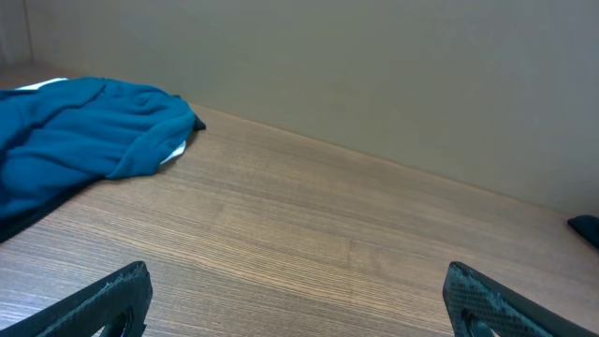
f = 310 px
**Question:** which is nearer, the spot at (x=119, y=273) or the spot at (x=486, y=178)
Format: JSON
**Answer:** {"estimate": "spot at (x=119, y=273)"}

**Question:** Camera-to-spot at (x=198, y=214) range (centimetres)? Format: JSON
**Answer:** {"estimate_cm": 35.1}

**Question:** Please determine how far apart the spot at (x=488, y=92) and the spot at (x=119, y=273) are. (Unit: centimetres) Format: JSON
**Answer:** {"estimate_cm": 62.9}

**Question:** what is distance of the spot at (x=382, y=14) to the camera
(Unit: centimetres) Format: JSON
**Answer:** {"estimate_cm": 49.8}

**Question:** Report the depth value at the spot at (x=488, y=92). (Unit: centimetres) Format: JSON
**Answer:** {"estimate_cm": 54.7}

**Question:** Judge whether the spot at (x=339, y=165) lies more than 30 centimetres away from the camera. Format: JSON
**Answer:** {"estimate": true}

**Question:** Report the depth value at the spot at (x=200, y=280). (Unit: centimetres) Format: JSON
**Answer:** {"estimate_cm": 27.9}

